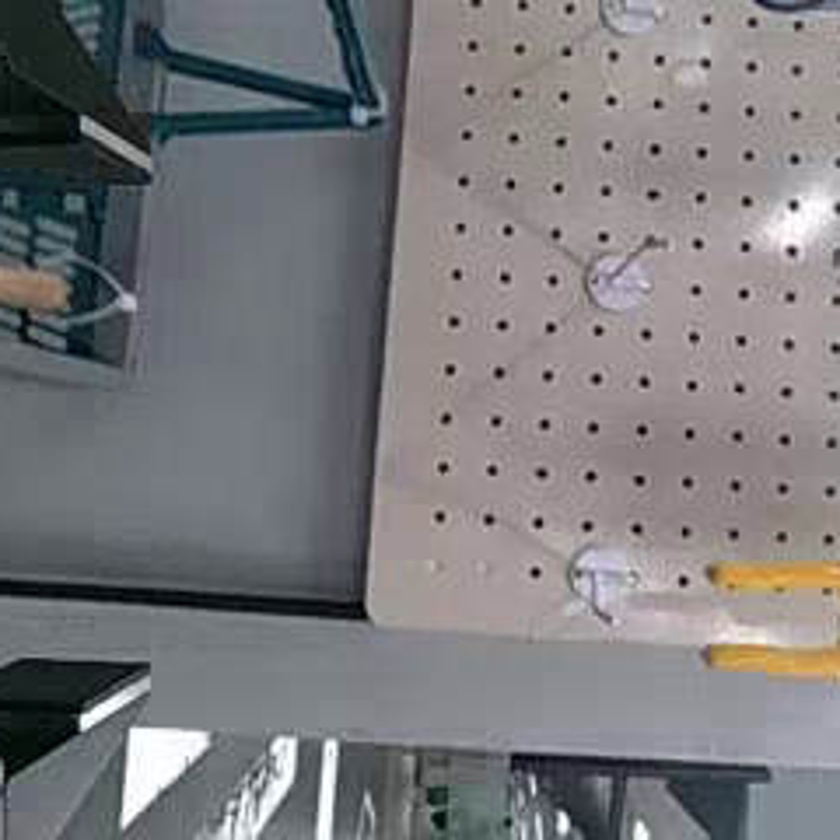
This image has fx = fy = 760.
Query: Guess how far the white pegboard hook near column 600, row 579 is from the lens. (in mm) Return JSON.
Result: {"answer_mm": 443}
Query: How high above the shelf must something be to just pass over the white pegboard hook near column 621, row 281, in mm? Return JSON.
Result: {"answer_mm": 34}
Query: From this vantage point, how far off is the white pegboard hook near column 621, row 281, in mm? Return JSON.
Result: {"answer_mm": 455}
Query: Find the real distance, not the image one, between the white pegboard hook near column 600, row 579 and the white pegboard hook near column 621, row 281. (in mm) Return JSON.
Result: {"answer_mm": 178}
